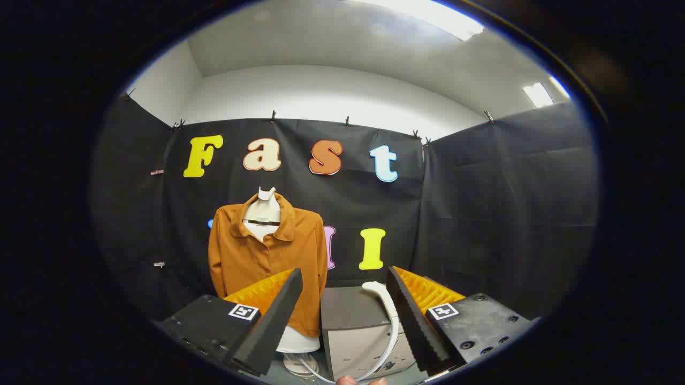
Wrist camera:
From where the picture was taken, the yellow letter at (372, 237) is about 103.8 cm away.
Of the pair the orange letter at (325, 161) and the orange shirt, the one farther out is the orange letter.
